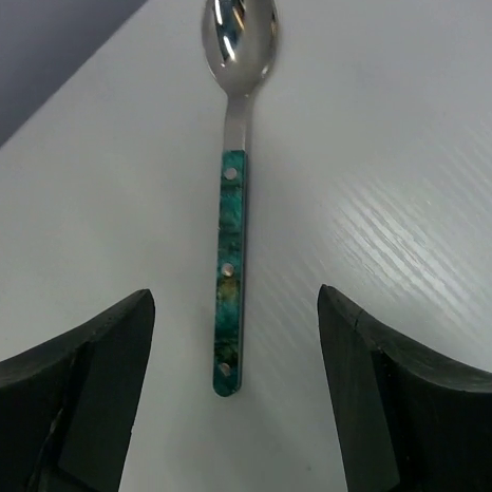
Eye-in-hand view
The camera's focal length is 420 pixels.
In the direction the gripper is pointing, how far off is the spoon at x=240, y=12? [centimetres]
13.2 cm.
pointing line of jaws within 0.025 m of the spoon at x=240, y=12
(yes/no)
No.
